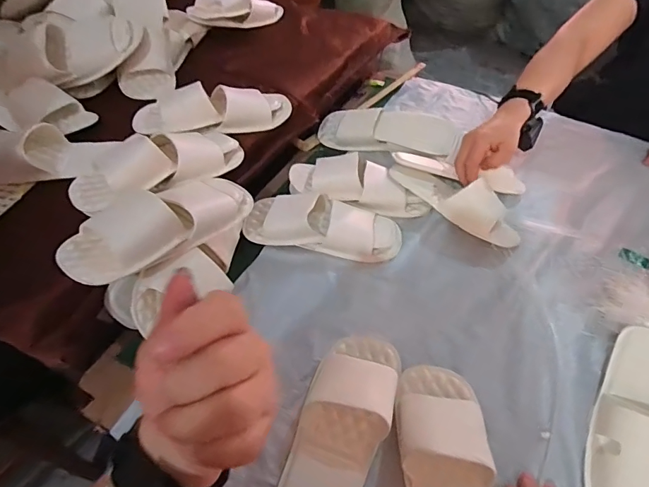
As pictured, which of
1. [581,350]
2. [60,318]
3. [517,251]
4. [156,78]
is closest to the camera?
[60,318]

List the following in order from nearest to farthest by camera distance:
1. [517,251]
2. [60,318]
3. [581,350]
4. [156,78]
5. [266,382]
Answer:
1. [266,382]
2. [60,318]
3. [581,350]
4. [517,251]
5. [156,78]

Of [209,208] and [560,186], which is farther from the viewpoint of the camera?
[560,186]

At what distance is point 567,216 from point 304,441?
58.0cm

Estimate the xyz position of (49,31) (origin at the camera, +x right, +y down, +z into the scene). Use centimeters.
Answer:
(-44.5, -34.3, 69.6)

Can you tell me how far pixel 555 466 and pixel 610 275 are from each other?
0.315 metres

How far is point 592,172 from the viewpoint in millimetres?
831

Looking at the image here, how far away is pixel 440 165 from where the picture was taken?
75.9 centimetres

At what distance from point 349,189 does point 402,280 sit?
17.0 centimetres

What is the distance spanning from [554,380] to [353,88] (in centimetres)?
73.3

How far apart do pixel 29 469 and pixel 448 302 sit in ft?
2.807

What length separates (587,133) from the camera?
0.942 metres

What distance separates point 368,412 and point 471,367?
15.5 cm

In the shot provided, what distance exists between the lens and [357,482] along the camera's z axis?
43.9 centimetres

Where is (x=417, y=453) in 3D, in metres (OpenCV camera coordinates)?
(0.096, 0.217, 0.443)

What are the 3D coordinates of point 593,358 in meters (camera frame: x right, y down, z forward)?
(0.345, 0.147, 0.552)

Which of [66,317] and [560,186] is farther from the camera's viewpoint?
[560,186]

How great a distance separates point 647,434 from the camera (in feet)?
1.509

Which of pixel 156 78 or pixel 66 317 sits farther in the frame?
pixel 156 78

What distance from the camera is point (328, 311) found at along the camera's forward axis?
0.572 meters

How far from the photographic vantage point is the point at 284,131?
74.4cm

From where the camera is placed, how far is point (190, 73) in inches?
33.13

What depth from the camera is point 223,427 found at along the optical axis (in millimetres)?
185
